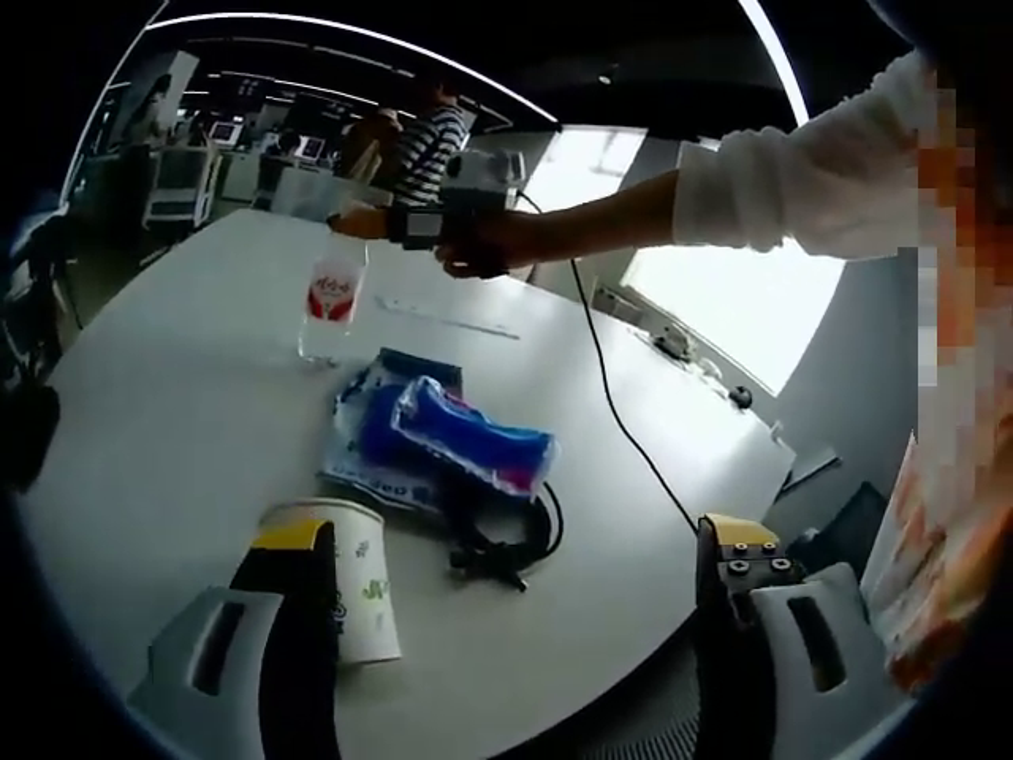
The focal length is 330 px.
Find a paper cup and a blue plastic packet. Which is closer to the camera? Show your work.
Paper cup: pixel (368, 634), depth ≈ 10.0 cm
Blue plastic packet: pixel (508, 458), depth ≈ 26.5 cm
Comparison: 10.0 < 26.5
Answer: paper cup
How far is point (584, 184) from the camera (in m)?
3.45
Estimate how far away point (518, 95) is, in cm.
319.4
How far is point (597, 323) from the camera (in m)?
1.29
